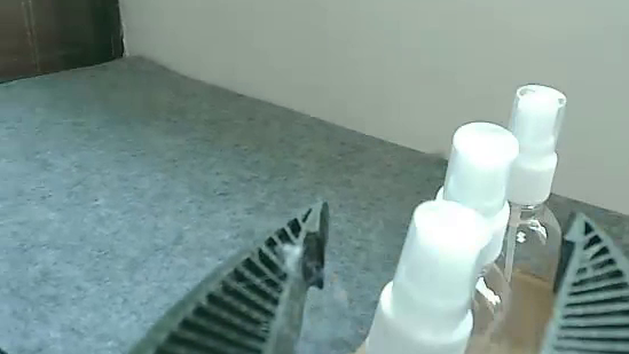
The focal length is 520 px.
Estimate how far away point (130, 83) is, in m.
0.579
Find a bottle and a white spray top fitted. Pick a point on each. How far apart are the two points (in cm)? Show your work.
Bottle: pixel (423, 320), depth ≈ 11.2 cm
White spray top fitted: pixel (537, 117), depth ≈ 18.0 cm
Gap in the image plane ≈ 6.4 cm
Depth gap = 18.0 − 11.2 = 6.8 cm
Straight-line distance = √(gap in the image plane² + depth gap²) = √(6.4² + 6.8²) = 9.3 cm
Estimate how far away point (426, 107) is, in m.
0.448
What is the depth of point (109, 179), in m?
0.393
